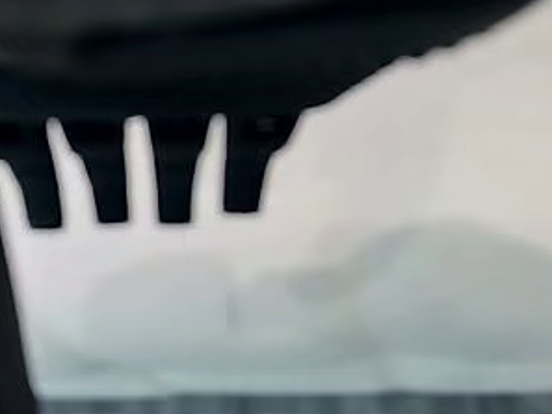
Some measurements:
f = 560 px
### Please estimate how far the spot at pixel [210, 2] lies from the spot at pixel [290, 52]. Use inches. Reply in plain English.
Around 0.5 inches, point to point.

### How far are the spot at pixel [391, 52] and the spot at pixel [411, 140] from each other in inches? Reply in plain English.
Around 5.5 inches, point to point.

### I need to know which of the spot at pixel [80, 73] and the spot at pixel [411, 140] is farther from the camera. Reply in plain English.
I'd go with the spot at pixel [411, 140].

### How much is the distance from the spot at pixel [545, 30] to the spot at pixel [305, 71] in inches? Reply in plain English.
Roughly 6.2 inches in a straight line.

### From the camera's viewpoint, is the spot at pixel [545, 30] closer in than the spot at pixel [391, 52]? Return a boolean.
false

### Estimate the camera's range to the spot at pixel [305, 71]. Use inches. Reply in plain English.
3.0 inches or so.

